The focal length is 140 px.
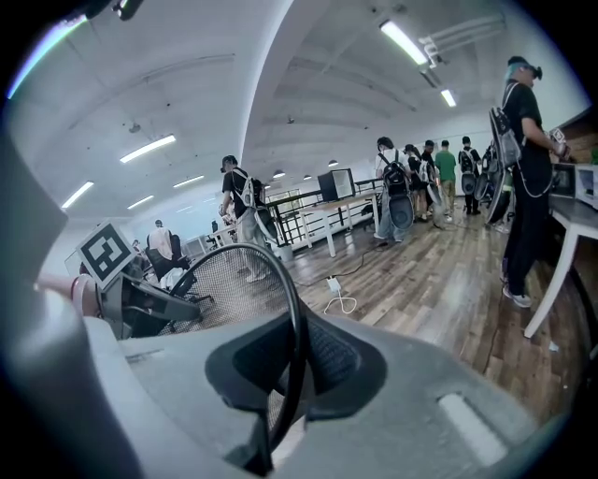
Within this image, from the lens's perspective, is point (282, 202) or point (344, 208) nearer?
point (282, 202)

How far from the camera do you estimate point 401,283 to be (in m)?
1.157

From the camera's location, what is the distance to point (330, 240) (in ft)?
6.657

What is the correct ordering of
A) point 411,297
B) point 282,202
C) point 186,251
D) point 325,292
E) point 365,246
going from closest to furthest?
point 411,297 → point 325,292 → point 365,246 → point 282,202 → point 186,251

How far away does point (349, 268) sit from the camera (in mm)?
1677

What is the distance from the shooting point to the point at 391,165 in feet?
4.918

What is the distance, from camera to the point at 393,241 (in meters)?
1.995

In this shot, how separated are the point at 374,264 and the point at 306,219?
5.550ft

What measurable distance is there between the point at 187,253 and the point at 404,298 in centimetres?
679.5

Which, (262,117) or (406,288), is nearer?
(406,288)

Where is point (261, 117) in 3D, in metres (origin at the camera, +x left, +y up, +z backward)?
(0.531, 1.679, -1.507)

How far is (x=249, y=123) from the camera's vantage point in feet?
5.177

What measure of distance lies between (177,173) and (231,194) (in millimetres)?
4942

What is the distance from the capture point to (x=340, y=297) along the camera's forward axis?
1.272 m

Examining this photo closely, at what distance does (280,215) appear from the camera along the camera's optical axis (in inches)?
102.73

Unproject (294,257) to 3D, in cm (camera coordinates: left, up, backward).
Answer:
(10.0, -28.2, -245.6)

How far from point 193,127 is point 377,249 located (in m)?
5.111

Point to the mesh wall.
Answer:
[220,286]

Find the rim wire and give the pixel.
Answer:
(295, 352)
